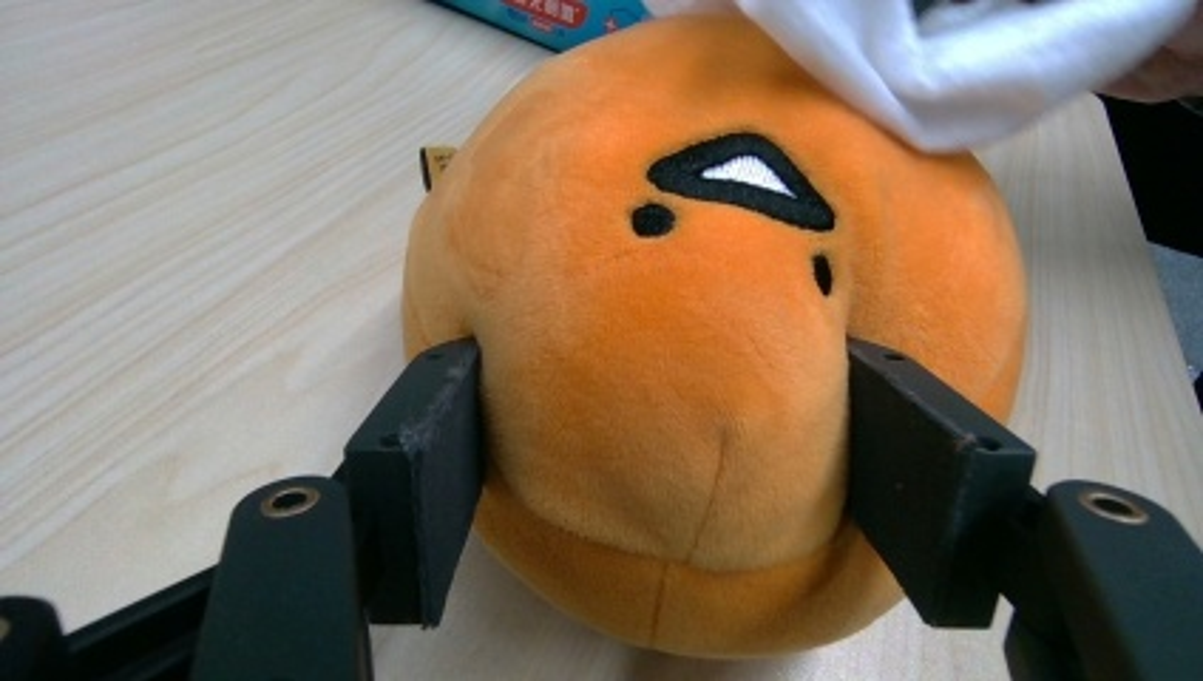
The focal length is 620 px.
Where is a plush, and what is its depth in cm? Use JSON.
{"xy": [682, 225], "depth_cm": 7.9}
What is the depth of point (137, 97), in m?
0.249
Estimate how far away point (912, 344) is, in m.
0.091
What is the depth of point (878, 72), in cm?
9.1
